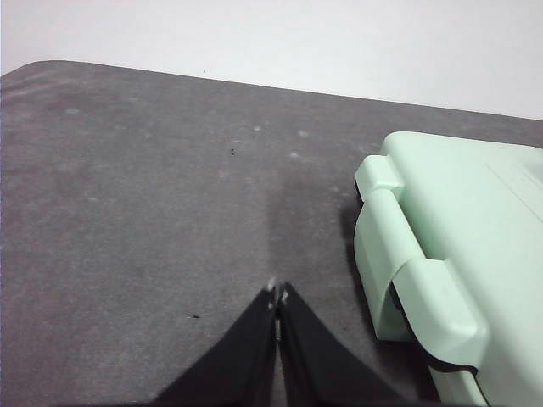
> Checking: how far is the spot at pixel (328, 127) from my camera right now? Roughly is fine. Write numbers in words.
Fifty-six centimetres
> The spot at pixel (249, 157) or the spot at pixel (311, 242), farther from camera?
The spot at pixel (249, 157)
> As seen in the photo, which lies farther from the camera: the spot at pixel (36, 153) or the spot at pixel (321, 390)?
The spot at pixel (36, 153)
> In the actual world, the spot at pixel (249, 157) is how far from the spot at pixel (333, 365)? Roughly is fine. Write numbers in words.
Thirty-eight centimetres
